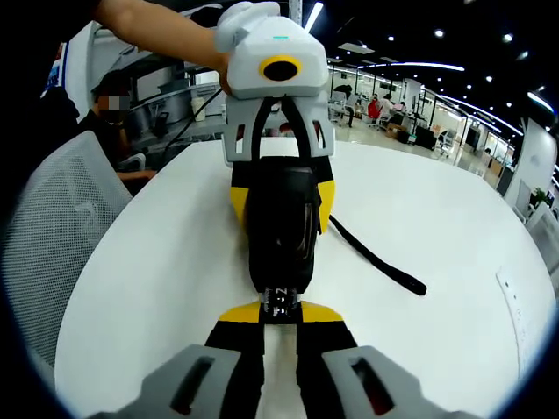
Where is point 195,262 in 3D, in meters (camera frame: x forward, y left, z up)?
(0.157, 0.079, -0.049)

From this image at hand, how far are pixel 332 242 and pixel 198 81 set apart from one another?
394.8cm

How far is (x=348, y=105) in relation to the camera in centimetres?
408.5

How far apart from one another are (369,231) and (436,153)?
4938mm

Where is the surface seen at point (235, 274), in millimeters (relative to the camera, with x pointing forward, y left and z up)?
(149, 38, -56)

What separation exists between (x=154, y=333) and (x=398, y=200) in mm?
338

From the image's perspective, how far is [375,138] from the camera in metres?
3.258

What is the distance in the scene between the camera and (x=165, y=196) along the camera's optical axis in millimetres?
244

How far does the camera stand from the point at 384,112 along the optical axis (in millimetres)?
3760

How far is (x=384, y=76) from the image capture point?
402.5 cm

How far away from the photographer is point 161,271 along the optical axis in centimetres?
14.5

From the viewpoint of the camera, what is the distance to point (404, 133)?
329.1 centimetres

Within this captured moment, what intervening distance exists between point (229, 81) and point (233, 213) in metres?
0.145

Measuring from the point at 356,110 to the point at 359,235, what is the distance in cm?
556.0

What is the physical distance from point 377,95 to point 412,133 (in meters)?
2.200

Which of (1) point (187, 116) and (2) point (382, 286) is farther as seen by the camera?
(1) point (187, 116)

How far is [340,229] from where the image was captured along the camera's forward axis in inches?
7.31

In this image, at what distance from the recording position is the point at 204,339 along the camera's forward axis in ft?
0.333

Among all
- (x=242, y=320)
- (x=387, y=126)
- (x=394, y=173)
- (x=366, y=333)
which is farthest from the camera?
(x=387, y=126)

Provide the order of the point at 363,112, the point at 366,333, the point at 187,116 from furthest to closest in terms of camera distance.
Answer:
1. the point at 363,112
2. the point at 187,116
3. the point at 366,333

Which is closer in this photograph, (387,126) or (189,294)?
(189,294)

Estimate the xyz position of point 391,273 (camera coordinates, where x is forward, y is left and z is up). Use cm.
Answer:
(14.4, -10.5, -6.0)

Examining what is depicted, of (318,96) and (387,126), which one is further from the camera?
(387,126)
